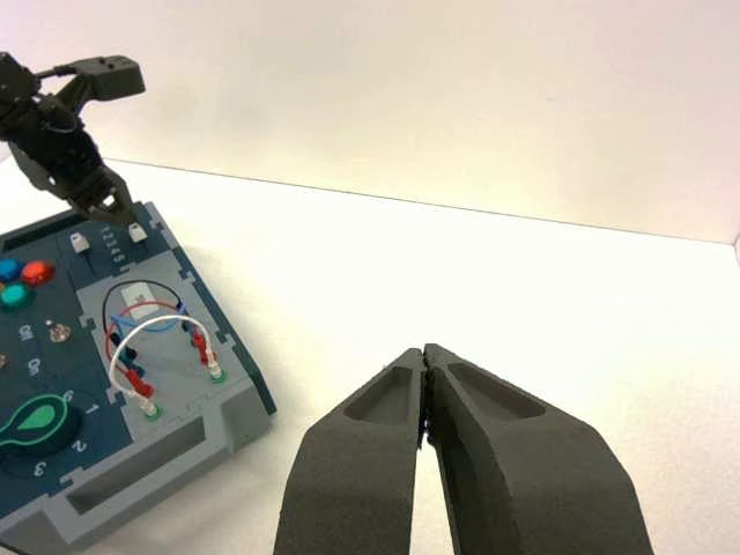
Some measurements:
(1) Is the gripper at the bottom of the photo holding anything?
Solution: No, its two dark fingers are closed together and nothing is held between them.
(2) Kindly provide the distance between the box at (94, 394) and the surface at (46, 479).
Solution: 7.1 centimeters
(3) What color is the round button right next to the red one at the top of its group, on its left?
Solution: Blue
(4) Can you tell me which is farther away, the box at (94, 394) or the surface at (211, 266)?
Solution: the surface at (211, 266)
(5) How far from the camera would you say the surface at (717, 141) is?
Solution: 52.1 centimeters
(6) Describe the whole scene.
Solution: A dark task board with buttons, switches, a knob and colored cables sits on the left side of a white surface. Another black robotic arm or gripper reaches in from the upper left, above the board. The camera's own dark gripper fingers are at the bottom, and a plain pale wall is behind.
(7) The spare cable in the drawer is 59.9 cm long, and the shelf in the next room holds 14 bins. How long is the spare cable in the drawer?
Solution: The spare cable in the drawer is 59.9 cm long.
